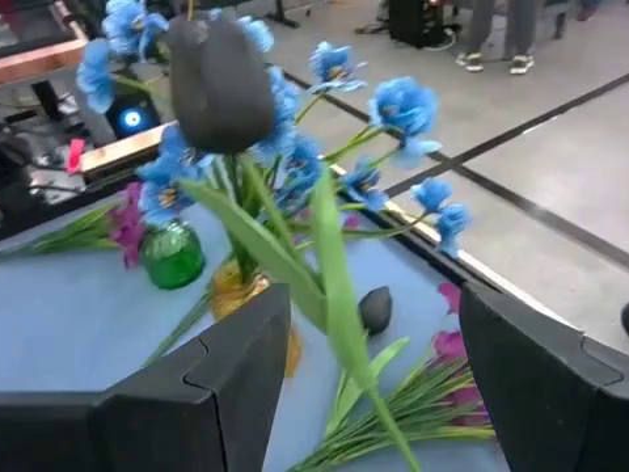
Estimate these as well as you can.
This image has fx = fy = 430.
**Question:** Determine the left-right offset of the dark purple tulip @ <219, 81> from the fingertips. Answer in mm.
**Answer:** 55 mm to the left

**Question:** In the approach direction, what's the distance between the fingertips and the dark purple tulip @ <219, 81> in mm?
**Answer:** 63 mm

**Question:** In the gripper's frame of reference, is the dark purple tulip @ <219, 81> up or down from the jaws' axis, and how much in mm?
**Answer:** 52 mm up

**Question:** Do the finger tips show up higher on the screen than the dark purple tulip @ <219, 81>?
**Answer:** no

